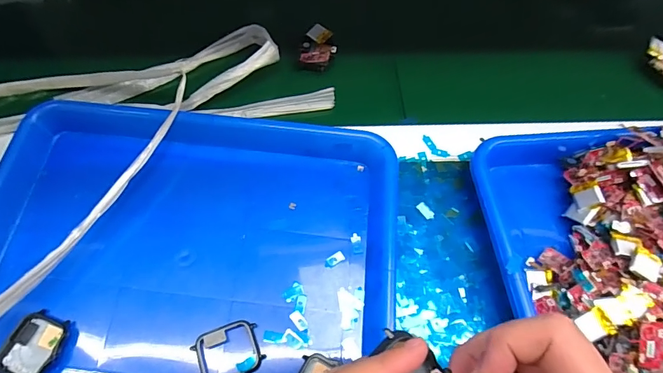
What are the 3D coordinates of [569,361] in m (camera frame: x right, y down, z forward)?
(0.095, 0.070, 0.166)

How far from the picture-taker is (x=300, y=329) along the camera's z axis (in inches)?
11.93

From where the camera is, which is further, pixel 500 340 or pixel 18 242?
pixel 18 242

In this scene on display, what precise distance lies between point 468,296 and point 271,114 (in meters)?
0.242

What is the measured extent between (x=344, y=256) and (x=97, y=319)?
19.8 cm

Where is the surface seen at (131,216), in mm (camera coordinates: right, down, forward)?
(-171, 25, 329)

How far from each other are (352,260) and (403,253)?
0.045 meters

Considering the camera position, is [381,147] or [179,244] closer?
[179,244]

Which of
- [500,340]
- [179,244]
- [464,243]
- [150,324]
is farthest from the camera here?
[464,243]

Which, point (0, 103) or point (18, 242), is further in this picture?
point (0, 103)

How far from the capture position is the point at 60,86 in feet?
1.274

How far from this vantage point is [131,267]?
30.8 centimetres

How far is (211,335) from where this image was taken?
289 mm

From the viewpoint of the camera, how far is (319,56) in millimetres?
419

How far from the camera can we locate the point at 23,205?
32.1cm

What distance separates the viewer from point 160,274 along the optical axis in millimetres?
308

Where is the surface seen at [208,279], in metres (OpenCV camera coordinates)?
(-0.099, 0.074, 0.311)

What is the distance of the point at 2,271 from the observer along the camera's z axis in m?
0.302

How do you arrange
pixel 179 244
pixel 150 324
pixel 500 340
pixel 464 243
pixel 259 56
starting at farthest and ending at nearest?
pixel 259 56 → pixel 464 243 → pixel 179 244 → pixel 150 324 → pixel 500 340

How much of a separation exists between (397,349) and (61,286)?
0.862ft

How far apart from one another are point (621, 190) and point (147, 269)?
38.6 cm

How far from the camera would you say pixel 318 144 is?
361 millimetres

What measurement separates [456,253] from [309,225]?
0.416 ft
